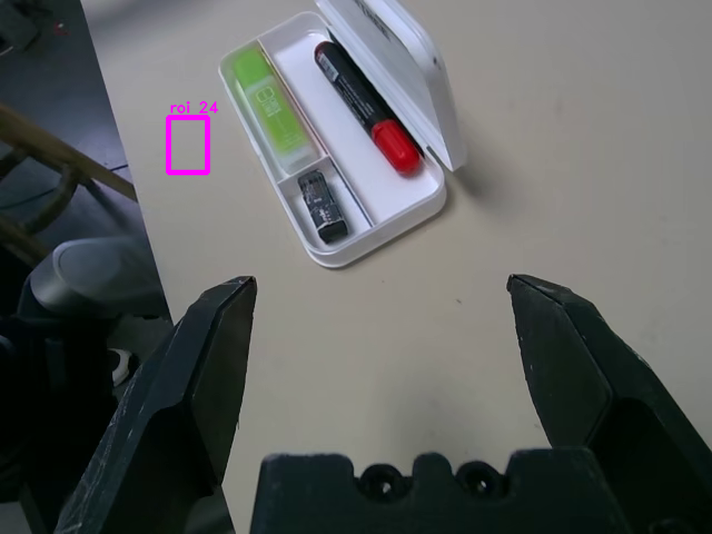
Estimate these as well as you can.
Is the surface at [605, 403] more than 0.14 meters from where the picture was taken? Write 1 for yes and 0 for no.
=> 0
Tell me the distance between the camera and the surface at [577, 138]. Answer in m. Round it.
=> 0.24 meters
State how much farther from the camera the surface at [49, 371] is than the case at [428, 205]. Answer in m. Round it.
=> 0.12 meters
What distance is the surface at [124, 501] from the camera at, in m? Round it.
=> 0.06 meters
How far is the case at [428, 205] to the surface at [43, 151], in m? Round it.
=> 1.25 meters
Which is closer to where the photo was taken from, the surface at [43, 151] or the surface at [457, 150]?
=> the surface at [457, 150]
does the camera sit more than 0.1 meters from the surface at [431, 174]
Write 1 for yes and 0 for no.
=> 1
